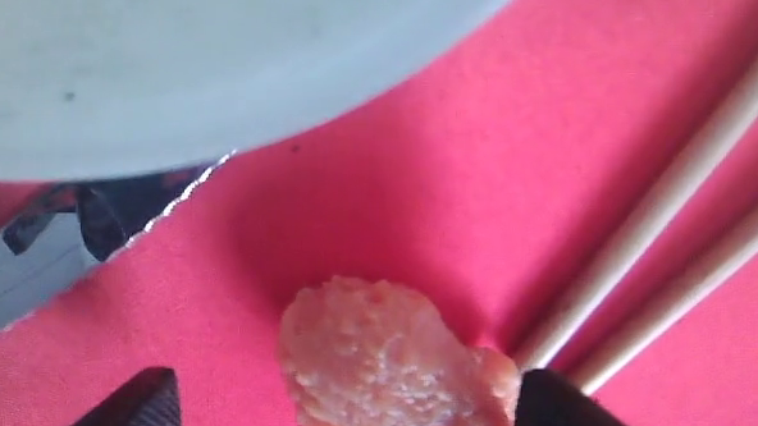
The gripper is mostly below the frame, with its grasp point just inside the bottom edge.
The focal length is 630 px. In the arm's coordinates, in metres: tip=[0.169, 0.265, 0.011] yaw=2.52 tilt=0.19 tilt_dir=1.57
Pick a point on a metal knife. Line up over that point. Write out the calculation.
Metal knife: at (41, 257)
Where the gripper would land: (353, 416)
Error right in the picture ≈ -0.057 m
Error up in the picture ≈ 0.026 m
Picture right, in the arm's axes = (cos(yaw), sin(yaw)) = (cos(2.52), sin(2.52)) = (-0.813, 0.582)
Picture up, in the arm's axes = (-sin(yaw), cos(yaw)) = (-0.582, -0.813)
Move = error right · picture right + error up · picture up = -0.057 · (-0.813, 0.582) + 0.026 · (-0.582, -0.813) = (0.031, -0.054) m
New position = tip + move = (0.169, 0.265) + (0.031, -0.054) = (0.200, 0.211) m
Length of the move = √(0.031² + (-0.054)²) = 0.062 m
Lined up before moving (within 0.02 m)? 0.062 ≥ 0.02, so no
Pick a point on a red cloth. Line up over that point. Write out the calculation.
Red cloth: at (360, 201)
Where the gripper would land: (353, 416)
Error right in the picture ≈ 0.003 m
Error up in the picture ≈ 0.034 m
Picture right, in the arm's axes = (cos(yaw), sin(yaw)) = (cos(2.52), sin(2.52)) = (-0.813, 0.582)
Picture up, in the arm's axes = (-sin(yaw), cos(yaw)) = (-0.582, -0.813)
Move = error right · picture right + error up · picture up = 0.003 · (-0.813, 0.582) + 0.034 · (-0.582, -0.813) = (-0.022, -0.026) m
New position = tip + move = (0.169, 0.265) + (-0.022, -0.026) = (0.147, 0.239) m
Length of the move = √((-0.022)² + (-0.026)²) = 0.034 m
Lined up before moving (within 0.02 m)? 0.034 ≥ 0.02, so no
